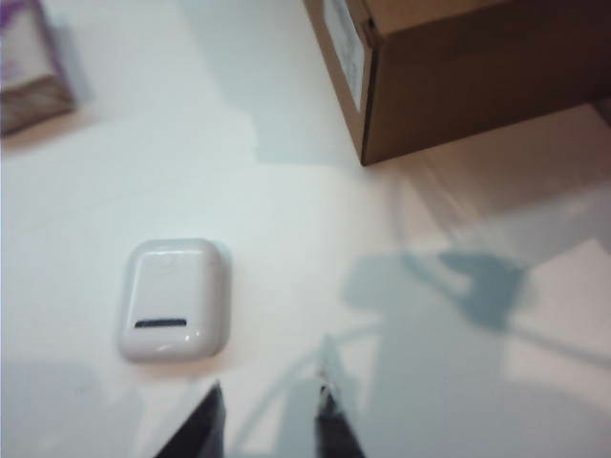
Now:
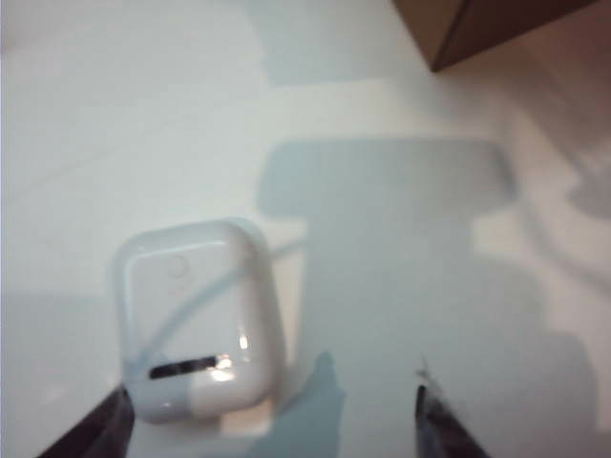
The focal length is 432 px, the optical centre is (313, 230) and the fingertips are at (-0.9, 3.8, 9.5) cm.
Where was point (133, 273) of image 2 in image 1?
[141, 263]
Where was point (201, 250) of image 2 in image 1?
[186, 255]
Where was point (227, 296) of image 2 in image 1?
[194, 284]
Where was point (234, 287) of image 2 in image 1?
[200, 280]
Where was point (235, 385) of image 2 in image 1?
[186, 340]
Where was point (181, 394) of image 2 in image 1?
[152, 340]
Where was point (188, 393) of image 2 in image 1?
[156, 340]
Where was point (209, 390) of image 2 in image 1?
[169, 341]
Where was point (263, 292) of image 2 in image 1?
[219, 286]
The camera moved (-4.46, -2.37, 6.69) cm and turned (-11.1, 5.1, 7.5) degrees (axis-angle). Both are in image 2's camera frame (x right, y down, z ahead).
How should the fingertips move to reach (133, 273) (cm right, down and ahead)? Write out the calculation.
In image 1: (141, 263)
Lens distortion: small
Corrected for the turn = (141, 263) rotated by (11.1, -5.1, -7.5) degrees = (95, 205)
Disparity in y = 205 - 273 = -68 px
Pixels from centre = 205 - 230 = -25 px
Depth = (focal length * move down - pixels from centre * move ahead) / disparity = (432 * (-2.37) - (-25) * 6.69) / (-68) = (-1023.84 - (-167.25)) / (-68) = -856.59 / (-68) = 12.6 cm
Right of the camera = (x - centre x) * depth / focal length = (133 - 313) * 12.6 / 432 = -5.2 cm
Down from the camera = (y - centre y) * depth / focal length = (273 - 230) * 12.6 / 432 = 1.3 cm
Offset = (right, down, depth) - fingertips = (-5.2, 1.3, 12.6) - (-0.9, 3.8, 9.5) = (-4.3, -2.5, 3.1) cm
Would the fingertips close on that exact spot? no
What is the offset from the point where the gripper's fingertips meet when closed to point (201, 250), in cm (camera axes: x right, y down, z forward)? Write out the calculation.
In image 1: (186, 255)
Lens distortion: small
Corrected for the turn = (186, 255) rotated by (11.1, -5.1, -7.5) degrees = (141, 190)
Disparity in x = 141 - 201 = -60 px
Pixels from centre = 141 - 313 = -172 px
Depth = (focal length * move right - pixels from centre * move ahead) / disparity = (432 * (-4.46) - (-172) * 6.69) / (-60) = (-1926.72 - (-1150.68)) / (-60) = -776.04 / (-60) = 12.9 cm
Right of the camera = (x - centre x) * depth / focal length = (201 - 313) * 12.9 / 432 = -3.3 cm
Down from the camera = (y - centre y) * depth / focal length = (250 - 230) * 12.9 / 432 = 0.6 cm
Offset = (right, down, depth) - fingertips = (-3.3, 0.6, 12.9) - (-0.9, 3.8, 9.5) = (-2.4, -3.2, 3.4) cm
Would the fingertips close on that exact spot? no
